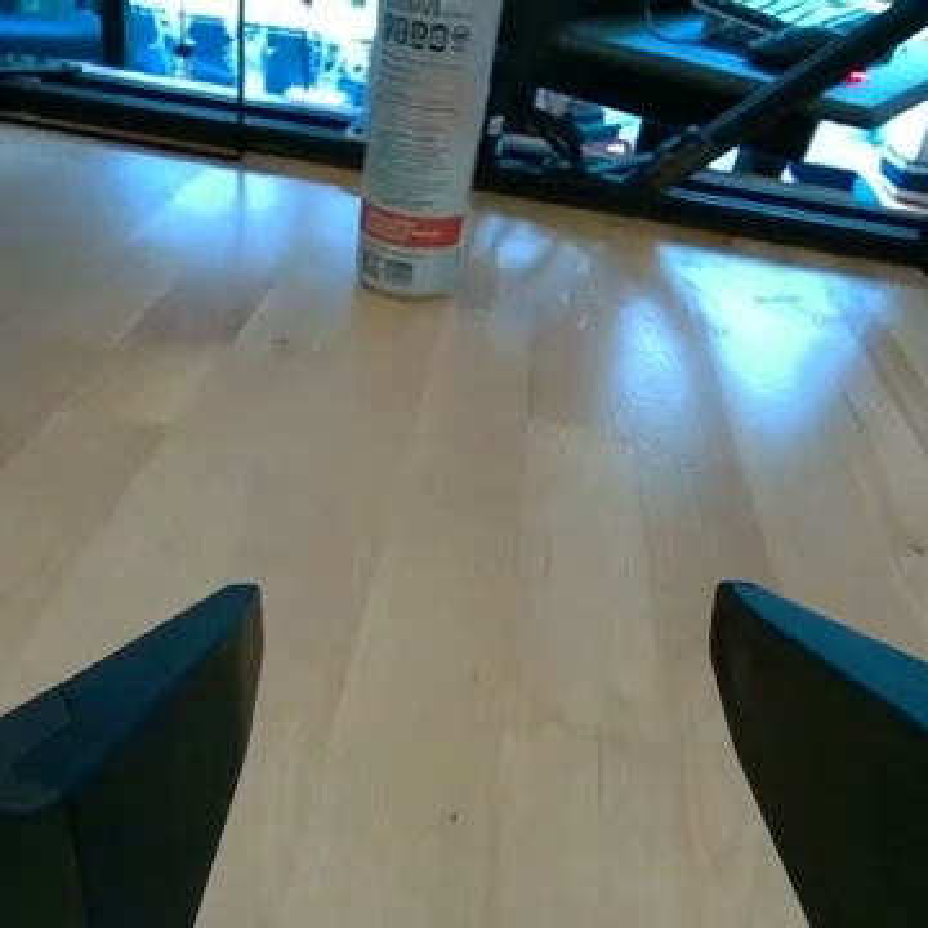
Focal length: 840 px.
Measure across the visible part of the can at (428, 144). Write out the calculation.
Actual span ≈ 5.5 cm
Edge pixels: (368, 136), (478, 152)
Apparent span = √((478 − 368)² + (152 − 136)²) = 111 px
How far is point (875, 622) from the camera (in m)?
0.292
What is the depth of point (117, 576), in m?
0.267
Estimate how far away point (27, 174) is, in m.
0.538
